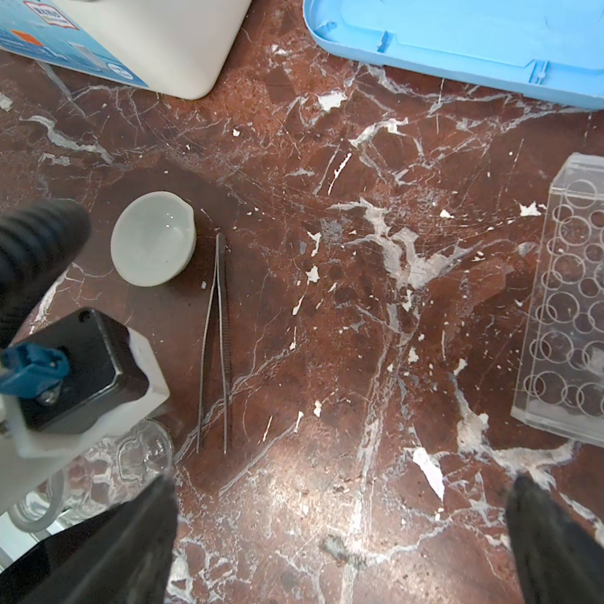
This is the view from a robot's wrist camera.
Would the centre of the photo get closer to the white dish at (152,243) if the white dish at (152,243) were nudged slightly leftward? no
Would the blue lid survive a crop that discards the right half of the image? no
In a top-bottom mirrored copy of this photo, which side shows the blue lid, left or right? right
